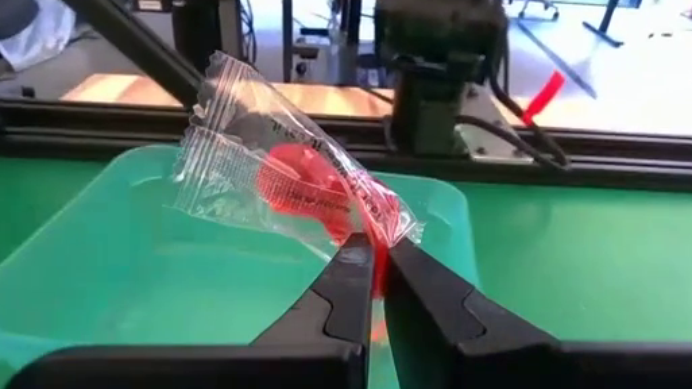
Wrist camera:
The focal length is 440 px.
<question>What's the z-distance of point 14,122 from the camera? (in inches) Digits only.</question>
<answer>14.2</answer>
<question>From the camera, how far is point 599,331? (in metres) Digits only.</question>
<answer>0.239</answer>
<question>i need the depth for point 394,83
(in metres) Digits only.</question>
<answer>0.343</answer>
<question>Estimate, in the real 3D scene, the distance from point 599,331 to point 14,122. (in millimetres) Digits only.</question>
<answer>451</answer>
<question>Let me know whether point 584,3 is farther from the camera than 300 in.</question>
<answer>No</answer>
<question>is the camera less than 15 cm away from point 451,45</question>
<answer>No</answer>
